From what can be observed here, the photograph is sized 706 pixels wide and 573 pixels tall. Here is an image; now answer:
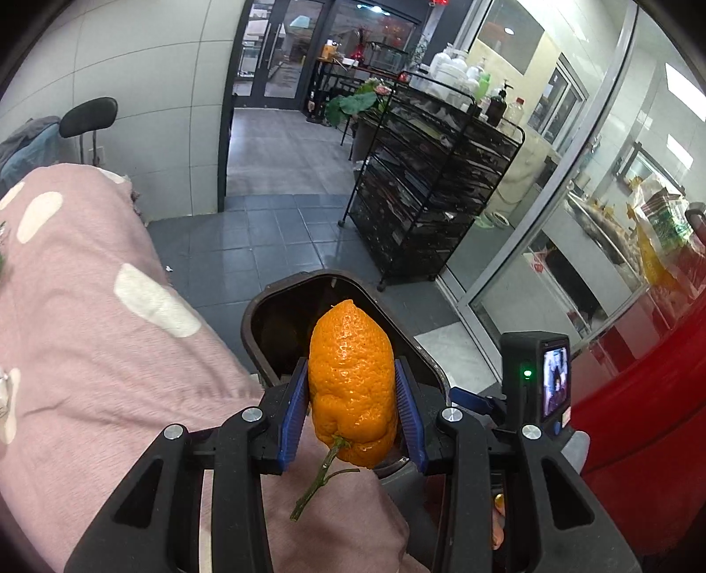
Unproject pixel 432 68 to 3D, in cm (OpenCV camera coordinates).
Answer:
(31.2, -93.4, 78.4)

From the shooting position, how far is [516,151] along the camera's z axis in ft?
2.692

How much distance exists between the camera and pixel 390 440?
0.100 metres

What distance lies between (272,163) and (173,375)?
2312 mm

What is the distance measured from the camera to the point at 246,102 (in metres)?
3.060

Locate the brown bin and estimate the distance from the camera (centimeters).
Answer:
(264, 308), 37.7 centimeters

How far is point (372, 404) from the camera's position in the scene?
0.096 m

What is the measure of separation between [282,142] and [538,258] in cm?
255.7

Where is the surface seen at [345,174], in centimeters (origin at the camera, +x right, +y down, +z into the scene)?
(-9.2, -106.3, 220.3)

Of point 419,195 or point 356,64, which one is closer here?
point 419,195

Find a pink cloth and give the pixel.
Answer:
(97, 318)

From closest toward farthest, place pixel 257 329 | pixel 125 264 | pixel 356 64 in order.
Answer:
1. pixel 125 264
2. pixel 257 329
3. pixel 356 64

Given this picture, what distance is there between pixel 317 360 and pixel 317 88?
420.2cm

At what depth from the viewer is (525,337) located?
14.0cm

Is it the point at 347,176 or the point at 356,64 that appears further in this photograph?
the point at 356,64

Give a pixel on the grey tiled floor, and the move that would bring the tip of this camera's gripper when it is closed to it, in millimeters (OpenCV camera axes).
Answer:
[274,233], offset (-399, -338, 1121)

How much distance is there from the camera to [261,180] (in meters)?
1.785

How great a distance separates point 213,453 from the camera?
6.1 centimetres

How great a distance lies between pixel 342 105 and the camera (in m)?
1.580

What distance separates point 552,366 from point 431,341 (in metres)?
0.998
